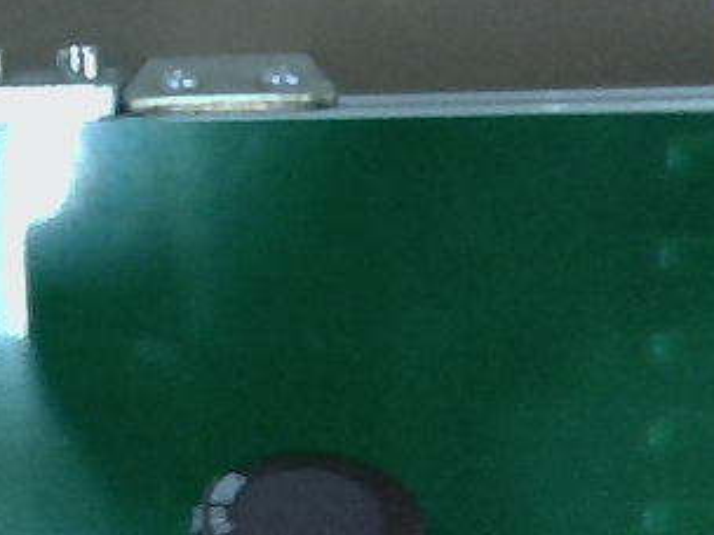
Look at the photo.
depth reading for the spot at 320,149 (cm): 16.8
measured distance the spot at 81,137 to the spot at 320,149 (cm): 3.7
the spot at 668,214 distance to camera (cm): 17.7
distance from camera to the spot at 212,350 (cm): 17.4
